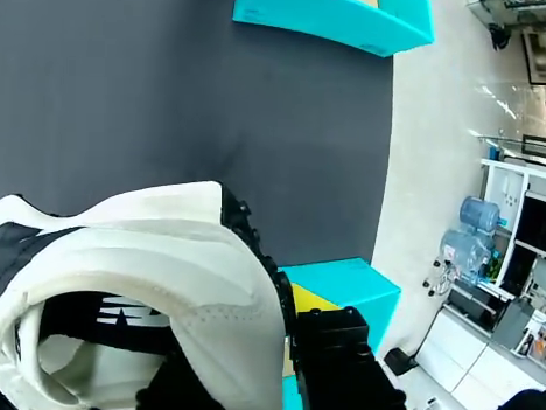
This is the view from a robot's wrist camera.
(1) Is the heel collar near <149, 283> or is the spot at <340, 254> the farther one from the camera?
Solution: spot at <340, 254>
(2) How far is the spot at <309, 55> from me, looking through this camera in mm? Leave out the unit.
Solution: 354
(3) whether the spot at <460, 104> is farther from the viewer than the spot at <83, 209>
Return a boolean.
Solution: true
